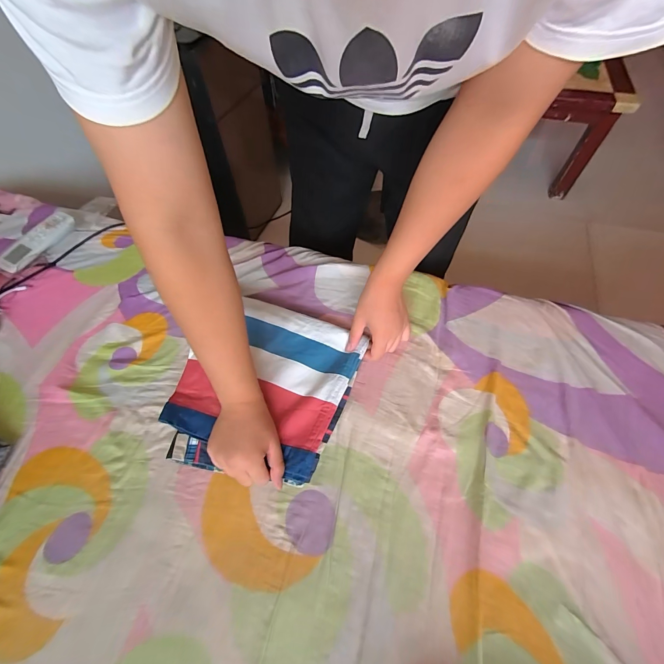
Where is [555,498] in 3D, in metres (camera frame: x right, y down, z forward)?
(0.283, 0.210, 0.421)

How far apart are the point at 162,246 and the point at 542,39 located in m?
0.348

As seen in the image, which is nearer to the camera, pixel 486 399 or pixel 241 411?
pixel 241 411

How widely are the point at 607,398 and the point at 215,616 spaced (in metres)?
0.587

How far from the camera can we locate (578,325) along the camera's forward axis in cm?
54.7

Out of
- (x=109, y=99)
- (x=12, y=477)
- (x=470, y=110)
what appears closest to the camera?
(x=109, y=99)

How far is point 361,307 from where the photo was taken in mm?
506

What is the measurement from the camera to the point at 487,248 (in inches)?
73.58

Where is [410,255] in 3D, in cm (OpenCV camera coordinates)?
(10.2, -10.1, 43.7)

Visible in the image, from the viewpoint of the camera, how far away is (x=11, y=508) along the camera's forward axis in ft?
1.465

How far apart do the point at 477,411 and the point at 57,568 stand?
0.585 m

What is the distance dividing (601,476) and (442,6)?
52.6 cm

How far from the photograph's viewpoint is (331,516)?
0.430 metres

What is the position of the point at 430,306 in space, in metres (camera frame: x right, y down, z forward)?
(0.170, -0.043, 0.575)

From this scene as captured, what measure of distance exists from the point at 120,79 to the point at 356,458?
0.456 meters

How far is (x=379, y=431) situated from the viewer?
1.569 ft

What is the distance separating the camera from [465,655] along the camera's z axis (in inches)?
13.69

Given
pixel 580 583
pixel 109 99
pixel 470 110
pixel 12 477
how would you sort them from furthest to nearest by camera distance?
pixel 12 477 > pixel 580 583 > pixel 470 110 > pixel 109 99

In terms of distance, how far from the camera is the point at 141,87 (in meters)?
0.233

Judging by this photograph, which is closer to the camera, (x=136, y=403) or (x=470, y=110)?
(x=470, y=110)

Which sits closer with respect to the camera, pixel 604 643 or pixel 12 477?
pixel 604 643

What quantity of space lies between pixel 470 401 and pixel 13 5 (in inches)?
22.42

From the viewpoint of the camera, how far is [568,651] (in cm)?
35.0
